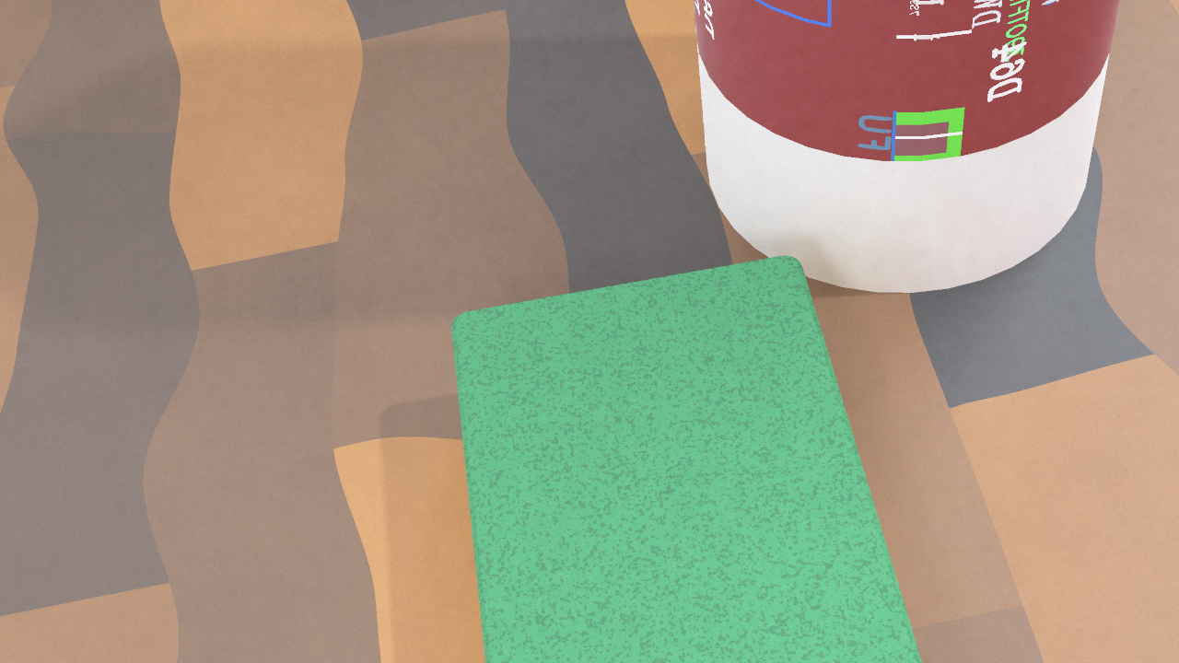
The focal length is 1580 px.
Along the viewing direction, how far away is the point at x=702, y=264, in inches?
=> About 14.0 inches
Can you estimate how far the point at x=663, y=433 is from the point at x=745, y=471, in inches?
=> About 0.7 inches
Find out if the point at x=500, y=440 is farther than 6.1 inches from the camera
=> Yes
distance from camera to the point at x=781, y=116, in inches?
=> About 12.5 inches
How much distance separates the camera from the point at x=663, y=433, in inches?
=> About 11.5 inches
Please tell me the depth of the point at x=644, y=362 as seen from the camera. (Unit: inches)
=> About 11.9 inches
Estimate depth: the point at x=745, y=471. (Unit: inches)
=> About 11.2 inches
Give the depth of the point at x=751, y=281 relative to the camera. (Unit: inches)
=> About 12.3 inches
